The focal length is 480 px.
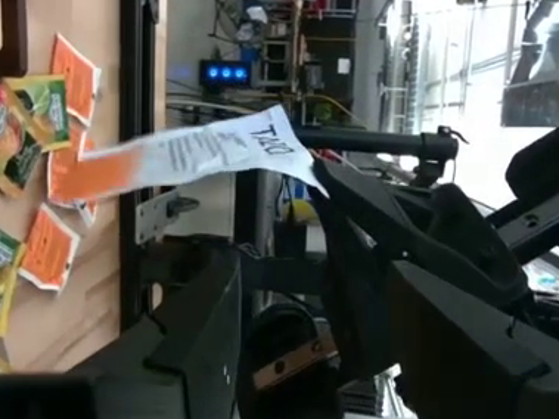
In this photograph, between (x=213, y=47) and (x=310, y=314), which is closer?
(x=310, y=314)

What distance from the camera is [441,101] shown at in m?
4.576

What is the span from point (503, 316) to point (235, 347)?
50 mm

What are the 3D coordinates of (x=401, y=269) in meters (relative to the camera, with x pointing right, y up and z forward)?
(0.026, -0.013, 0.101)

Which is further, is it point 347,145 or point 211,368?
point 347,145

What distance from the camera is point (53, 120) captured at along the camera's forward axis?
16.63 inches

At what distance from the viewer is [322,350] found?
20.9cm

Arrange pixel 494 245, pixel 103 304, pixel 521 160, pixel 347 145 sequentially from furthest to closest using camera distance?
pixel 347 145
pixel 103 304
pixel 521 160
pixel 494 245

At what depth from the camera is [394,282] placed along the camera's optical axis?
101 millimetres

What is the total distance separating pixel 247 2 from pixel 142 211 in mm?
4155

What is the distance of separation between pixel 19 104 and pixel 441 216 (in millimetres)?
338

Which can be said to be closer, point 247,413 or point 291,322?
point 247,413

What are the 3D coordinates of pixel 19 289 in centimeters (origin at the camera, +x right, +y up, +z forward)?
(-21.6, -6.7, 39.6)

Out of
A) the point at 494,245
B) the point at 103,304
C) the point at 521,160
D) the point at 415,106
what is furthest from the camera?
the point at 415,106

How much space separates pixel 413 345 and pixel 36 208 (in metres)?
0.395

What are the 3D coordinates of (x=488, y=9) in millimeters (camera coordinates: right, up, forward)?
(1832, 1749, 4114)

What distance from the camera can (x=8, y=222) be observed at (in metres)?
0.373

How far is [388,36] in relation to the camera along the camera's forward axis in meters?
4.433

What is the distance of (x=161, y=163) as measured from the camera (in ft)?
0.449

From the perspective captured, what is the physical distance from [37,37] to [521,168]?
0.387 metres

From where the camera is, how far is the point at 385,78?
4541 millimetres

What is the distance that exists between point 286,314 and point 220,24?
14.418 feet

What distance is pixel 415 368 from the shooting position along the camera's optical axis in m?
0.091
